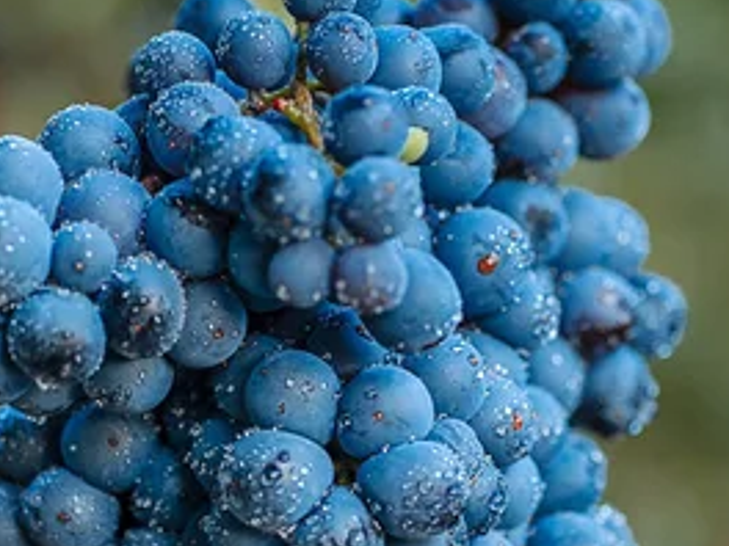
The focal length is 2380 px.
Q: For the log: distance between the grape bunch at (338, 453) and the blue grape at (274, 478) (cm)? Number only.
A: 1.6
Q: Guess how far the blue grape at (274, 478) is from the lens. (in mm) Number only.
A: 323
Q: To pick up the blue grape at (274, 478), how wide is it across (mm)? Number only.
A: 16
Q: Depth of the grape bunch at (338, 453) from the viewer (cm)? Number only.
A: 33.6
